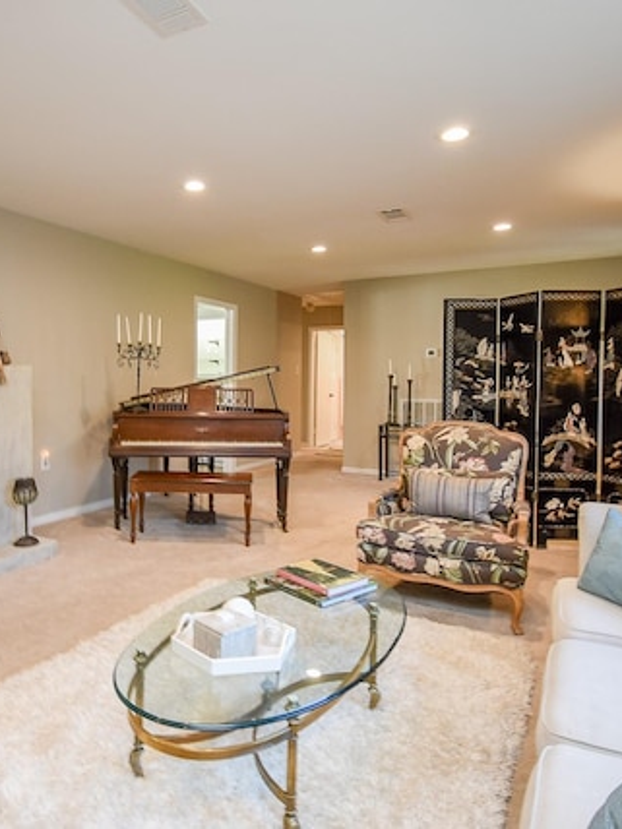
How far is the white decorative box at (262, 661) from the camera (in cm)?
181.0
